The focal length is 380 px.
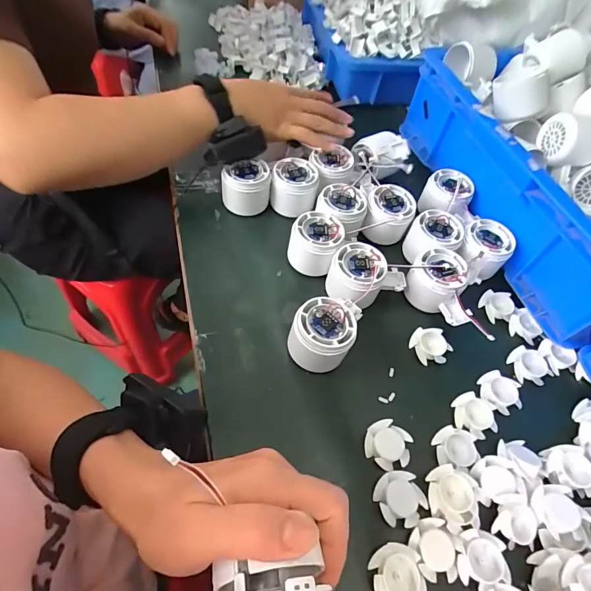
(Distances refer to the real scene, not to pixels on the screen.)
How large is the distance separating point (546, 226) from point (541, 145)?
0.443 ft

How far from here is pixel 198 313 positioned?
15.36 inches

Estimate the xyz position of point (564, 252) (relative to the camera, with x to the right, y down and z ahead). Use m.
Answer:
(0.277, -0.045, 0.392)

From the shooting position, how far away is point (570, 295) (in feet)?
1.305

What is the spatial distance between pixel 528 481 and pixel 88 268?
68.9cm

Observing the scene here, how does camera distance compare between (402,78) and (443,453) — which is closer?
(443,453)

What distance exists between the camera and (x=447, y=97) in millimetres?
504

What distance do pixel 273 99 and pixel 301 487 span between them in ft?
1.478

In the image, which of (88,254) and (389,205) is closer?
(389,205)

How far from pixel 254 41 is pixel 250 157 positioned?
0.406m

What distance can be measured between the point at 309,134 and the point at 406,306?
0.816 feet

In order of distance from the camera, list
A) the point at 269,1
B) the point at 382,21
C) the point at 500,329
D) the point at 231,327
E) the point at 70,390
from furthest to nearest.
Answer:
the point at 269,1 → the point at 382,21 → the point at 500,329 → the point at 231,327 → the point at 70,390

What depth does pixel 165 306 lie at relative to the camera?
3.035 ft

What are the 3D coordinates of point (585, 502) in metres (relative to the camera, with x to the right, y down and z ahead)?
(0.246, 0.176, 0.322)

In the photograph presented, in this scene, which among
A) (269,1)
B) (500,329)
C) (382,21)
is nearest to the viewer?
(500,329)

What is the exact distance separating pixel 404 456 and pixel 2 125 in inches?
18.76

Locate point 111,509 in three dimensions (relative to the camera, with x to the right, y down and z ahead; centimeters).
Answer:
(-10.1, 11.7, 20.7)

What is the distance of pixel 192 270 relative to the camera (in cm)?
41.9

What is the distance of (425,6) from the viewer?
56.1 cm

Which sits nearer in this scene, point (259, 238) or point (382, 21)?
point (259, 238)

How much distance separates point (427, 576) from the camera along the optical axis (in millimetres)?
287

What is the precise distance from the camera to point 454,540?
299 mm

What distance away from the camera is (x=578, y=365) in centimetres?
40.2
